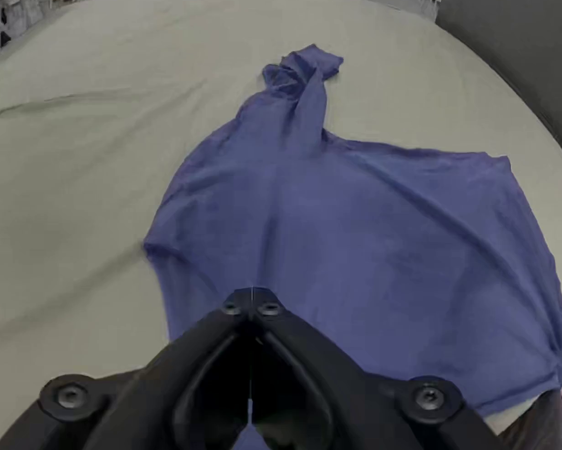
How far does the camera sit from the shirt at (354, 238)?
10.4 inches

